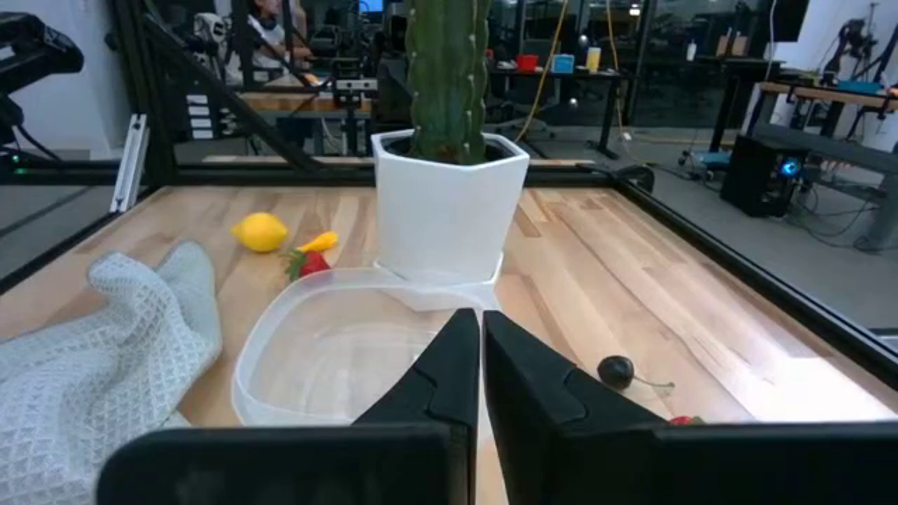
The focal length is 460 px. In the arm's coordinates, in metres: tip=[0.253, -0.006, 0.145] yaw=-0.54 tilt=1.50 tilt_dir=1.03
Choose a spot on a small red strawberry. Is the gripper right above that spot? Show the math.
Small red strawberry: pixel (306, 261)
Where the gripper would land: below the picture
Error right in the picture: about -0.143 m
Error up in the picture: about 0.310 m
Picture right, in the arm's axes = (cos(yaw), sin(yaw)) = (cos(-0.54), sin(-0.54)) = (0.858, -0.514)
Picture up, in the arm's axes = (-sin(yaw), cos(yaw)) = (0.514, 0.858)
Move = error right * picture right + error up * picture up = -0.143 * (0.858, -0.514) + 0.310 * (0.514, 0.858) = (0.037, 0.339) m
New position = tip + move = (0.253, -0.006) + (0.037, 0.339) = (0.290, 0.333) m
Distance to move = sqrt(0.037^2 + 0.339^2) = 0.341 m
Lined up (within 0.02 m)? 0.341 >= 0.02, so no
